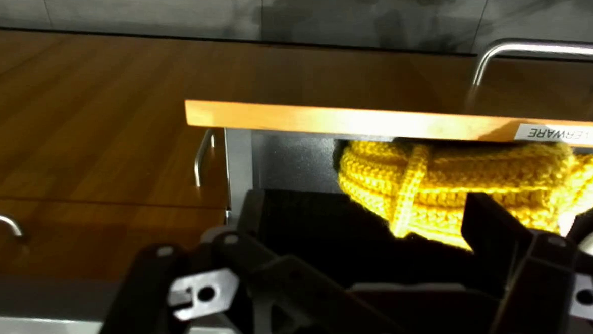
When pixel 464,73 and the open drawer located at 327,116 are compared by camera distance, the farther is pixel 464,73.
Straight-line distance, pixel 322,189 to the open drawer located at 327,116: 0.149 m.
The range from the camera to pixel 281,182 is 0.371 m.
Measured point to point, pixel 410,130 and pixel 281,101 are 0.086 m apart.
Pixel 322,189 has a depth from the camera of 0.374 m.
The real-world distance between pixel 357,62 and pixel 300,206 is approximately 0.159 m.
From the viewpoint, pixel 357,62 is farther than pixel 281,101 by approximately 0.070 m.
